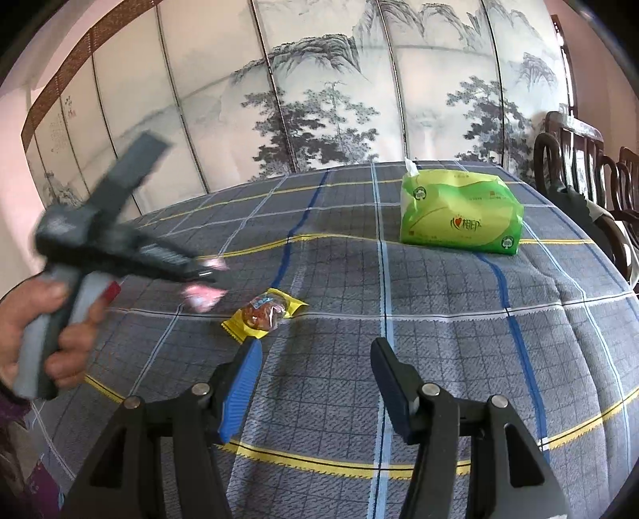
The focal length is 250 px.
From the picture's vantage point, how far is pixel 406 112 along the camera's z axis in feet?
2.666

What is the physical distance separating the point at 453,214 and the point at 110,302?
18.68 inches

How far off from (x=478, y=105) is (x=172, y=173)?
152.2cm

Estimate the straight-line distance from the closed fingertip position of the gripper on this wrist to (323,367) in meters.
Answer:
0.034

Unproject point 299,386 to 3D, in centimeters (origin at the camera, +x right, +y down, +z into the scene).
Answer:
(-1.0, 7.1, 14.7)

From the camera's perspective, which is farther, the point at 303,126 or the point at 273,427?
the point at 303,126

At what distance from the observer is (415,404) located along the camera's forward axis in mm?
68

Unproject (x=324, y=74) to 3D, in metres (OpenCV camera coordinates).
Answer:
(0.039, -0.797, 0.725)

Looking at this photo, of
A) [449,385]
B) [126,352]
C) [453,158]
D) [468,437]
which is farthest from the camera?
[453,158]

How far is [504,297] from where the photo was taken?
158 mm

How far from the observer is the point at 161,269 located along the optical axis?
5.24 inches

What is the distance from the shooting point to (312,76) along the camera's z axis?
0.733 metres

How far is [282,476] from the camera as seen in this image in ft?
0.331

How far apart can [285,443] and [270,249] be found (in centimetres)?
22.0

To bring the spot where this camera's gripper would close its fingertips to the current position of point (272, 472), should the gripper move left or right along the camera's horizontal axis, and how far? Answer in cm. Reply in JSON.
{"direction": "left", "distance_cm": 2.5}

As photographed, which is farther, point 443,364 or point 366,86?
point 366,86

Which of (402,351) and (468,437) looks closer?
(468,437)

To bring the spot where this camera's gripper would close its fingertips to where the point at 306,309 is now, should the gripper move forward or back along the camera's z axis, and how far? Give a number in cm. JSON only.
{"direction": "forward", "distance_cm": 7.0}

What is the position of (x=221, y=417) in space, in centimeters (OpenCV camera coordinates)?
(-2.9, 4.4, 6.4)

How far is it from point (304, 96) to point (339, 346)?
39.04 inches

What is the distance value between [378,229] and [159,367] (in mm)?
277

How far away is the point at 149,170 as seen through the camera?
12.9 centimetres

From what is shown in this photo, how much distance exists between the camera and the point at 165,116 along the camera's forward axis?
0.857 metres

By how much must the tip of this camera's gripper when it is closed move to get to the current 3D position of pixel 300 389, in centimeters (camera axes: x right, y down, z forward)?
(-1.0, 3.6, 1.6)

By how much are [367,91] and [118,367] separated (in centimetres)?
110.8

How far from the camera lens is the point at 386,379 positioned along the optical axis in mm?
87

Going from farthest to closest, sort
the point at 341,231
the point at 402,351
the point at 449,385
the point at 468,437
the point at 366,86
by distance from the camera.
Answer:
the point at 366,86, the point at 341,231, the point at 402,351, the point at 449,385, the point at 468,437
